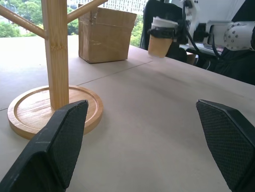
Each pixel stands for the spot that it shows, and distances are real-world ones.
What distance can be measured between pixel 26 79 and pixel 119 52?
0.280m

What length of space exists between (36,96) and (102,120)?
0.364 feet

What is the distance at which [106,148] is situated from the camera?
0.605 feet

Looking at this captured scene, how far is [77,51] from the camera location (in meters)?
0.540

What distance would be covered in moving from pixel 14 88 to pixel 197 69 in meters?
0.552

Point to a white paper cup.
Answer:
(160, 40)

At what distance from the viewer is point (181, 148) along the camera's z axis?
0.202 meters

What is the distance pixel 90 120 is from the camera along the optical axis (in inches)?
8.19

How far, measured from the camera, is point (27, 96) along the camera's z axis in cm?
23.6

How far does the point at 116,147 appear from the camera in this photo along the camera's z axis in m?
0.187

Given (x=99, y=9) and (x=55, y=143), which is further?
(x=99, y=9)

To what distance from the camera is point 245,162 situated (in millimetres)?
60

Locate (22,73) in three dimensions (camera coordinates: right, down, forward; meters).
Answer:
(-0.223, -0.048, 0.331)

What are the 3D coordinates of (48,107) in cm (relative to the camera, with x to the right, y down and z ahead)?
(-11.2, 1.6, 22.3)

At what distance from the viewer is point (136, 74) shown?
43.5cm

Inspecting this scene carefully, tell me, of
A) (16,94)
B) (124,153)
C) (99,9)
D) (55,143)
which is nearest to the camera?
(55,143)

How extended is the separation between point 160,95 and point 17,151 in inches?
10.14

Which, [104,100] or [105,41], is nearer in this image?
[104,100]
